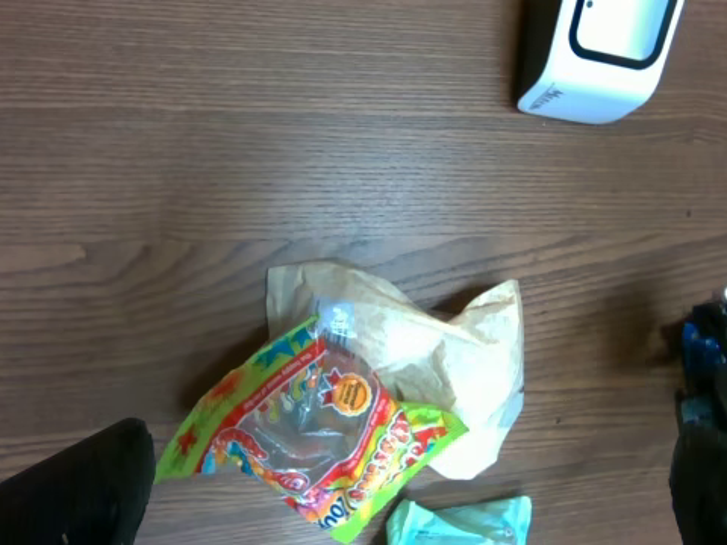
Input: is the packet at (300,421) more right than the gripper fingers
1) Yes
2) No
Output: 2
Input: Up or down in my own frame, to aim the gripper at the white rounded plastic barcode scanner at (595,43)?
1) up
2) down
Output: 1
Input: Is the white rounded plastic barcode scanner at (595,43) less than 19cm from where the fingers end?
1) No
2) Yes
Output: 1
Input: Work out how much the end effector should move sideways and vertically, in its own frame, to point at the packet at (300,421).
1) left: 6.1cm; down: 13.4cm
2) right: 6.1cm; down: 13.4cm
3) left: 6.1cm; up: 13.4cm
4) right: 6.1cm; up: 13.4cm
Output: 1
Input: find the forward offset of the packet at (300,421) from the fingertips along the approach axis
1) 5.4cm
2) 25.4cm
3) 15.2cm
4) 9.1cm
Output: 3
